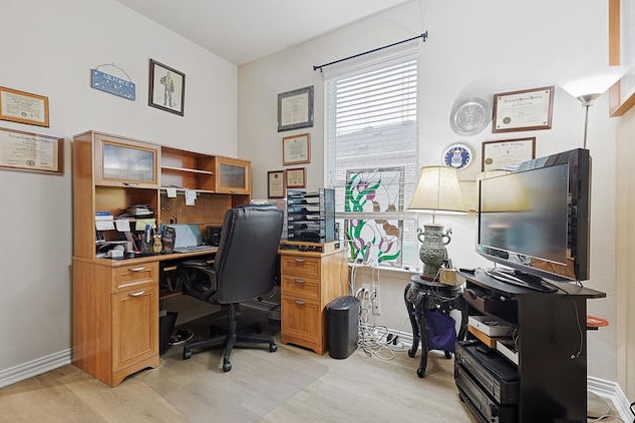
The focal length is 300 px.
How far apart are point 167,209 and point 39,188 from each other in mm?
911

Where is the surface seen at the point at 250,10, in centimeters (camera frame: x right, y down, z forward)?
(-58, -174, 260)

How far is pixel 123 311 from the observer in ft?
6.35

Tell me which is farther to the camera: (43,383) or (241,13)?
(241,13)

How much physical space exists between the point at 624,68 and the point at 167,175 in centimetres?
328

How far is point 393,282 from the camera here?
2565 mm

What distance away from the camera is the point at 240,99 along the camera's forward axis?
11.8 ft

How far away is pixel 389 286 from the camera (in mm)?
2582

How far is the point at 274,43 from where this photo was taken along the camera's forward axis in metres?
3.11

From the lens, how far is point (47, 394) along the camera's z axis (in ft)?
5.94

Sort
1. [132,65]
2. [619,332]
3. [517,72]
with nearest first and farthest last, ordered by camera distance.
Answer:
[619,332] → [517,72] → [132,65]

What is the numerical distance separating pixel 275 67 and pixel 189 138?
47.7 inches

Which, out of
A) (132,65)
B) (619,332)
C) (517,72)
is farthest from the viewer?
(132,65)

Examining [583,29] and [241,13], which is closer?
[583,29]

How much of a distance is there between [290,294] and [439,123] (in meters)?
1.80

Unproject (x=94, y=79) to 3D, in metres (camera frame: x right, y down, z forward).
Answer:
(-1.75, -1.04, 2.35)

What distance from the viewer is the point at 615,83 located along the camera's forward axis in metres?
1.68

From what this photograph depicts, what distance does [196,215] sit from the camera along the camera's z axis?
307 centimetres

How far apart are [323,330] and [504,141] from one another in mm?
1899

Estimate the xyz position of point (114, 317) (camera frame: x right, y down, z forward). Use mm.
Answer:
(-1275, 666, 1885)

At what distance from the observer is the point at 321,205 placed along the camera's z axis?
2.49m

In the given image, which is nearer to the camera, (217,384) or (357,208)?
(217,384)

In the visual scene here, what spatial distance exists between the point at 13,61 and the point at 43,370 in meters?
2.08
